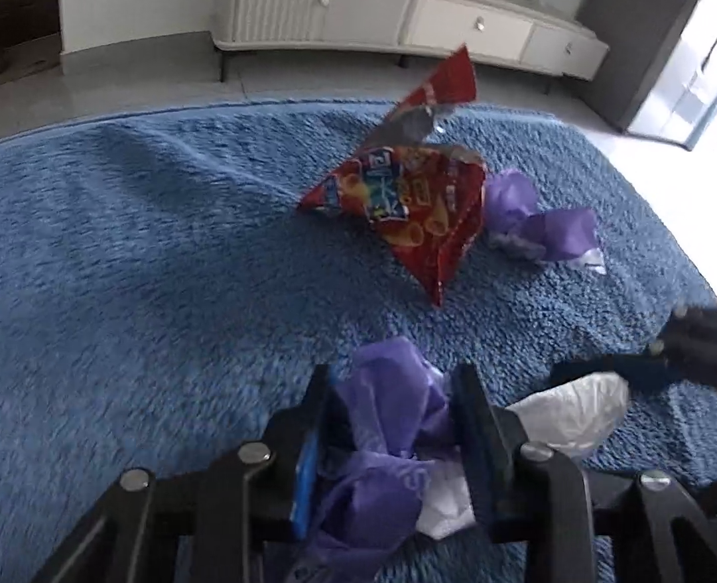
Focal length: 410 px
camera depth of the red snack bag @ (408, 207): 16.4 cm
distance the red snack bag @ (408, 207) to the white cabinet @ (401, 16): 135.1 cm
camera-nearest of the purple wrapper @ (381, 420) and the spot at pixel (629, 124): The purple wrapper @ (381, 420)
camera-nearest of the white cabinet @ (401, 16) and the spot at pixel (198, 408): The spot at pixel (198, 408)
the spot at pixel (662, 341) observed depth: 13.9 cm
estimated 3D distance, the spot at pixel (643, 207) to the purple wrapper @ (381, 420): 31.4 cm
